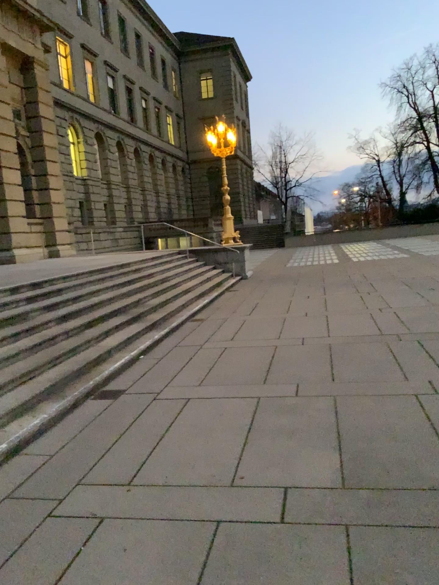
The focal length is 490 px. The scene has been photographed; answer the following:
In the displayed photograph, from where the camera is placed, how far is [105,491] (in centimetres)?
334

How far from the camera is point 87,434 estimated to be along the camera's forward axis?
4332 millimetres

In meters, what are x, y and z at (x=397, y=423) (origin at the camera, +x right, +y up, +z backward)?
(1.46, -1.12, -3.97)

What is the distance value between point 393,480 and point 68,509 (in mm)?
2113

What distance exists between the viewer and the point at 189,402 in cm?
490

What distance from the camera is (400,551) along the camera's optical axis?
2486 mm

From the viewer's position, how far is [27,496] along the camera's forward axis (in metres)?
3.37

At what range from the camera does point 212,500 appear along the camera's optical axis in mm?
3115

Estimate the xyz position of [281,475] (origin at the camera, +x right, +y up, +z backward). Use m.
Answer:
(0.43, -1.30, -3.35)

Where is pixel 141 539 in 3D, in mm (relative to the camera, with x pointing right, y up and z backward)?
(-440, -1451, -2787)

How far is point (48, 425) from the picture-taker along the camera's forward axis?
14.9ft

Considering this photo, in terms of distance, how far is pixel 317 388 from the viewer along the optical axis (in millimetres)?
4918

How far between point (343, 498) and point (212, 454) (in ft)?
3.59

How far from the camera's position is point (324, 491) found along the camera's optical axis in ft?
10.2
